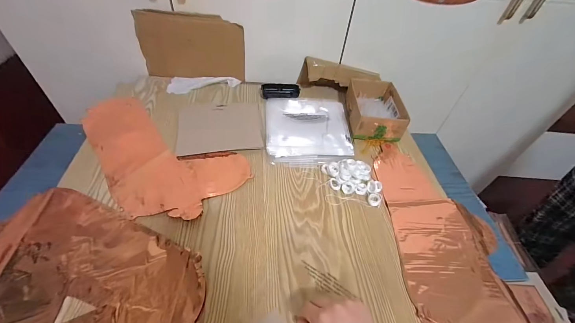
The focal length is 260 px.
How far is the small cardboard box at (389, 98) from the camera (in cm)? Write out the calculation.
Edges: (347, 110), (406, 110)
True size ≈ 16.0 cm
Apparent size = 406 − 347 = 59 px
Depth = focal length × true size / apparent size = 260 × 16.0 / 59 = 70.5 cm
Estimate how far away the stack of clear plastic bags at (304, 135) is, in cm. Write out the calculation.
Edges: (265, 131), (349, 131)
True size ≈ 21.4 cm
Apparent size = 349 − 265 = 84 px
Depth = focal length × true size / apparent size = 260 × 21.4 / 84 = 66.2 cm
